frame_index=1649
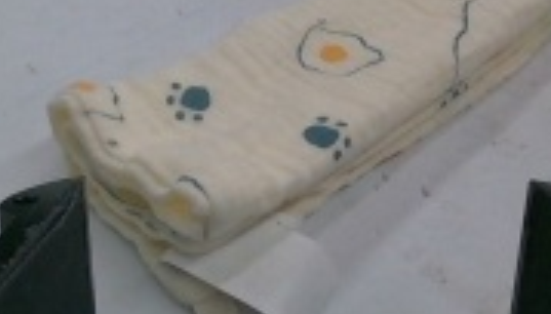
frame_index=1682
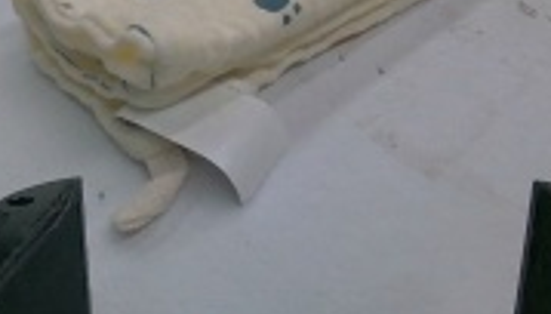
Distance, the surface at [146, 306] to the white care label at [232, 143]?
5.2 cm

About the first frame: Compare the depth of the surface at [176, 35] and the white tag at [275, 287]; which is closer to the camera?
The white tag at [275, 287]

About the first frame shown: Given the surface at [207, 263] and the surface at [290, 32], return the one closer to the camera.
The surface at [207, 263]

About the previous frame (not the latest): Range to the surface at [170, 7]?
27.8 cm

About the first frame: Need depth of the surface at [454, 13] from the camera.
25.5 cm

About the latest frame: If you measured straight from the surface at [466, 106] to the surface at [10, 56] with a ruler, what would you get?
15.1 cm

